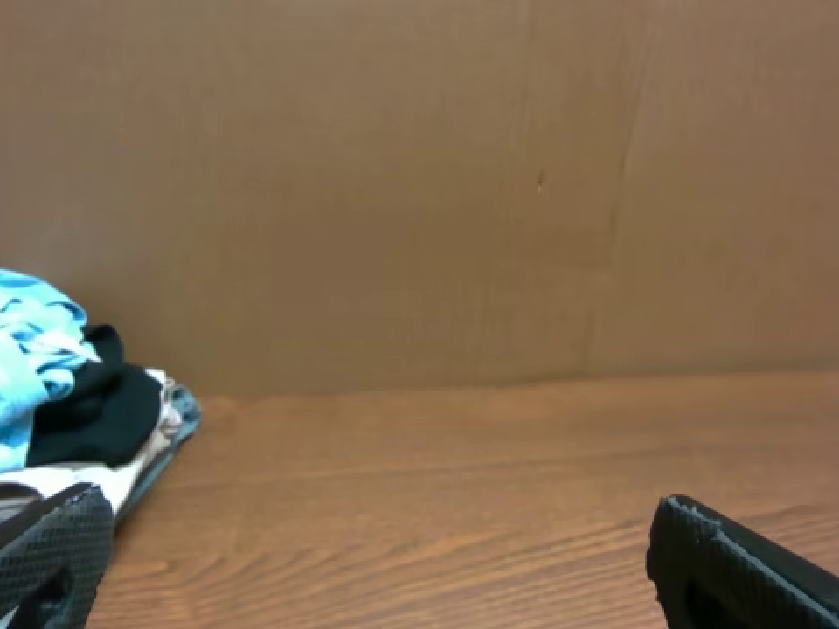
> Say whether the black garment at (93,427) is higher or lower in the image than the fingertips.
higher
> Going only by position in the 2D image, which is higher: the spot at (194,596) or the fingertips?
the fingertips
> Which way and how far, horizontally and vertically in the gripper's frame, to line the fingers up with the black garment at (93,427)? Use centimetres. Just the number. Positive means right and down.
(-21, 18)
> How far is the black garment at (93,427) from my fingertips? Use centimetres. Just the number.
39
